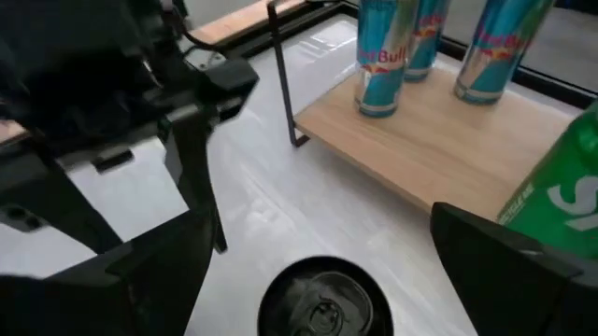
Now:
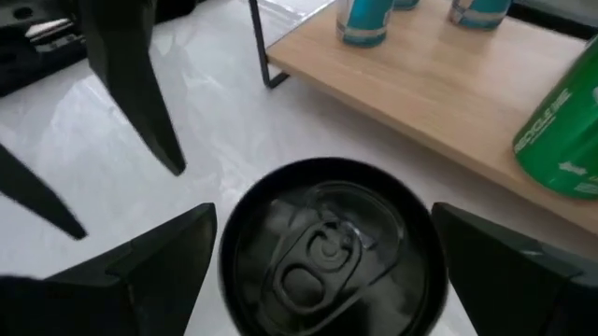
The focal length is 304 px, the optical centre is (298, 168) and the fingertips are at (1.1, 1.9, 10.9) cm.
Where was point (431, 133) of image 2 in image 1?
[429, 202]
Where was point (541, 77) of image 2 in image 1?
[531, 152]
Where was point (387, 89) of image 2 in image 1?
[394, 158]
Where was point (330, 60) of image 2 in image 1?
[347, 129]
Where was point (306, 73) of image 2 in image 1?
[325, 140]
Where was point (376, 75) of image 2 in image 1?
[386, 144]
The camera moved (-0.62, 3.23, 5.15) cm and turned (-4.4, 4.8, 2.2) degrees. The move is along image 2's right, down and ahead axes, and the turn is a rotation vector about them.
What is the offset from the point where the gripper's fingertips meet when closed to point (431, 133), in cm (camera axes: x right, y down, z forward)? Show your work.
Same point in image 1: (429, 202)
Lens distortion: small
Corrected for the turn = (429, 202) rotated by (4.4, -4.8, -2.2) degrees = (400, 173)
Disparity in y = 173 - 133 = 40 px
Pixels from centre = 173 - 168 = 5 px
Depth = (focal length × move down - pixels from centre × move ahead) / disparity = (304 × 3.23 - 5 × 5.15) / 40 = (981.92 - 25.75) / 40 = 956.17 / 40 = 23.9 cm
Right of the camera = (x - centre x) × depth / focal length = (431 - 298) × 23.9 / 304 = 10.5 cm
Down from the camera = (y - centre y) × depth / focal length = (133 - 168) × 23.9 / 304 = -2.8 cm
From the fingertips = (right, down, depth) - fingertips = (10.5, -2.8, 23.9) - (1.1, 1.9, 10.9) = (9.4, -4.7, 13.0) cm
Between the fingers? no
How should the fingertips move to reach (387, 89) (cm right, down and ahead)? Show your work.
Same point in image 1: (394, 158)
Lens distortion: small
Corrected for the turn = (394, 158) rotated by (4.4, -4.8, -2.2) degrees = (366, 132)
Disparity in y = 132 - 89 = 43 px
Pixels from centre = 132 - 168 = -36 px
Depth = (focal length × move down - pixels from centre × move ahead) / disparity = (304 × 3.23 - (-36) × 5.15) / 43 = (981.92 - (-185.4)) / 43 = 1167.32 / 43 = 27.1 cm
Right of the camera = (x - centre x) × depth / focal length = (387 - 298) × 27.1 / 304 = 7.9 cm
Down from the camera = (y - centre y) × depth / focal length = (89 - 168) × 27.1 / 304 = -7.0 cm
From the fingertips = (right, down, depth) - fingertips = (7.9, -7.0, 27.1) - (1.1, 1.9, 10.9) = (6.8, -8.9, 16.2) cm
Between the fingers? no
